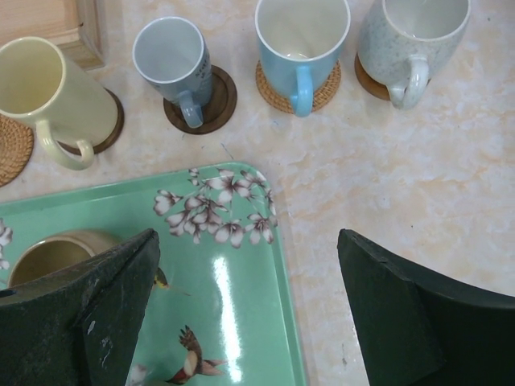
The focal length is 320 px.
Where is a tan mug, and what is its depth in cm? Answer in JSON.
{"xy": [67, 104], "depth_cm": 29.6}
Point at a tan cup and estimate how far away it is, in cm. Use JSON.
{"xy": [59, 251], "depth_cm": 29.4}
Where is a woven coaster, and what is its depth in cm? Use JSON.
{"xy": [326, 92], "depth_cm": 36.6}
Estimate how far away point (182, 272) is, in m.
0.345
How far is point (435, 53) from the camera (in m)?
0.285
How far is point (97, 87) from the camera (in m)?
0.341
